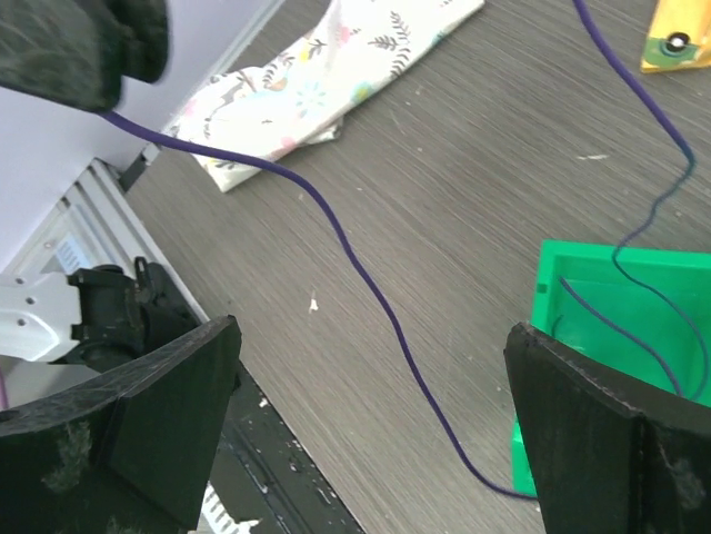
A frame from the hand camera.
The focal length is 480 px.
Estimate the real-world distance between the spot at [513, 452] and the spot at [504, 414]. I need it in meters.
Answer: 0.073 m
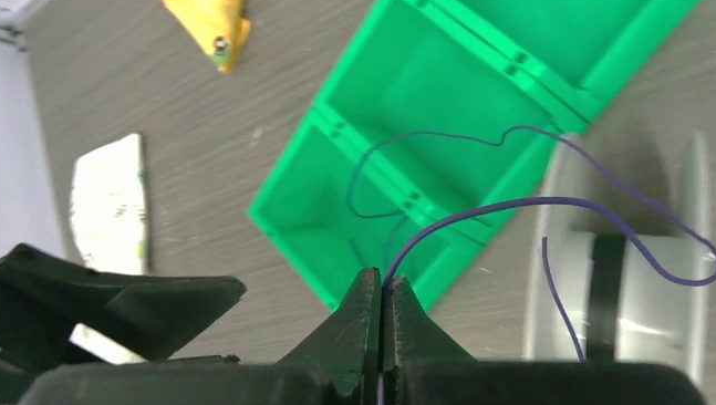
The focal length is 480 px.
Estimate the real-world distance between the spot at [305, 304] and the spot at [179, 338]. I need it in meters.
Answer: 0.246 m
